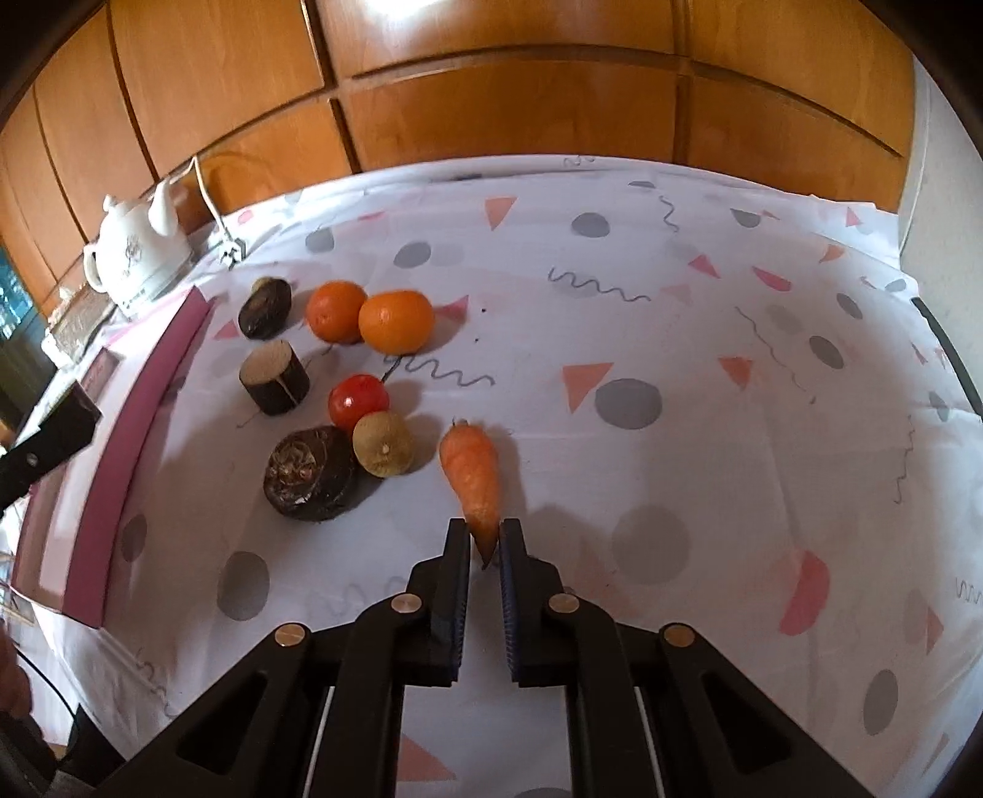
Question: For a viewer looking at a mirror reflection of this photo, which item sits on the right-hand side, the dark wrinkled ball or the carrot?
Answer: the dark wrinkled ball

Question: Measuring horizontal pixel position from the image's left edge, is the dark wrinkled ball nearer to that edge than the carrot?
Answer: yes

